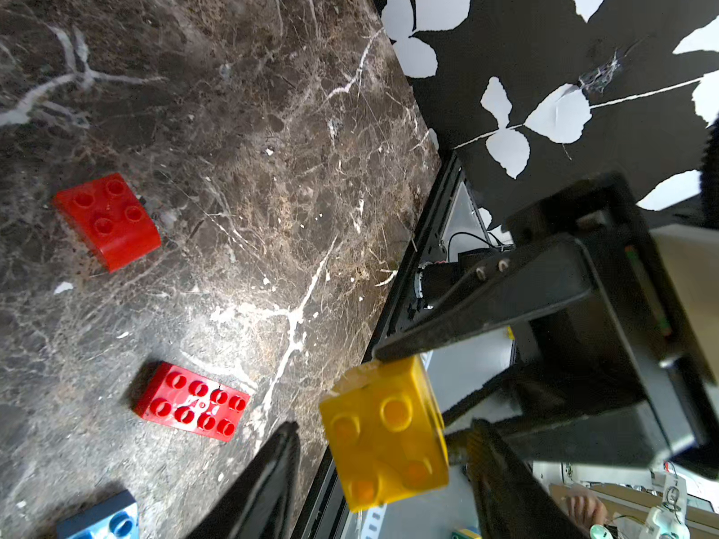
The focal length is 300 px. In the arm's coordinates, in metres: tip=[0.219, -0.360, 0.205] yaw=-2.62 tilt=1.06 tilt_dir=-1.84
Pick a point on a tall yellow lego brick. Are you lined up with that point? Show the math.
Tall yellow lego brick: at (383, 423)
Spot straight below the gripper: (380, 432)
Offset right in the picture ≈ -0.006 m
Offset up in the picture ≈ 0.005 m
Picture right, in the arm's axes = (cos(yaw), sin(yaw)) = (cos(-2.62), sin(-2.62)) = (-0.867, -0.498)
Picture up, in the arm's axes = (-sin(yaw), cos(yaw)) = (0.498, -0.867)
Move = offset right × picture right + offset up × picture up = -0.006 × (-0.867, -0.498) + 0.005 × (0.498, -0.867) = (0.008, -0.001) m
New position = tip + move = (0.219, -0.360) + (0.008, -0.001) = (0.227, -0.361) m
Length of the move = √(0.008² + (-0.001)²) = 0.008 m
Lined up (within 0.02 m)? 0.008 < 0.02, so yes
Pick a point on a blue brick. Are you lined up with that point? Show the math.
Blue brick: at (110, 521)
Spot straight below the gripper: (380, 432)
Offset right in the picture ≈ -0.024 m
Offset up in the picture ≈ -0.069 m
Picture right, in the arm's axes = (cos(yaw), sin(yaw)) = (cos(-2.62), sin(-2.62)) = (-0.867, -0.498)
Picture up, in the arm's axes = (-sin(yaw), cos(yaw)) = (0.498, -0.867)
Move = offset right × picture right + offset up × picture up = -0.024 × (-0.867, -0.498) + (-0.069) × (0.498, -0.867) = (-0.014, 0.072) m
New position = tip + move = (0.219, -0.360) + (-0.014, 0.072) = (0.205, -0.288) m
Length of the move = √((-0.014)² + 0.072²) = 0.073 m
Lined up (within 0.02 m)? 0.073 ≥ 0.02, so no
